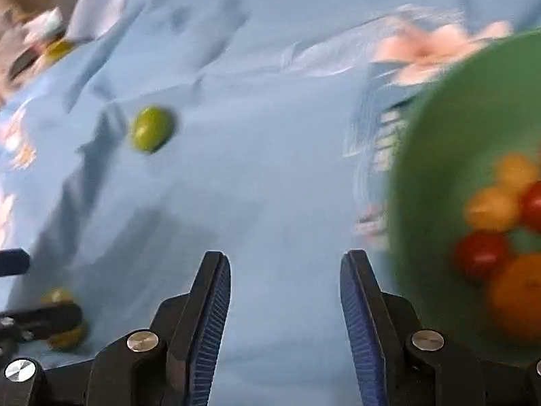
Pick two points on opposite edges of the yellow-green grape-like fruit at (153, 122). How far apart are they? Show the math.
True span ≈ 4.1 cm
Opposite edges: (144, 151), (159, 107)
Apparent span = √((159 − 144)² + (151 − 107)²) = 46 px
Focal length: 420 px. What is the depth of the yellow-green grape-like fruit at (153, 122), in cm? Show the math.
Distance = focal length × true span / apparent span = 420 × 4.1 / 46 = 37.4 cm
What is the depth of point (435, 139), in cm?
18.6
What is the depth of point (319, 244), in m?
0.240
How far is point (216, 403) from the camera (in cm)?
16.6
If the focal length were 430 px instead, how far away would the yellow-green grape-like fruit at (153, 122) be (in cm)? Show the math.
Distance = focal length × true span / apparent span = 430 × 4.1 / 46 = 38.3 cm
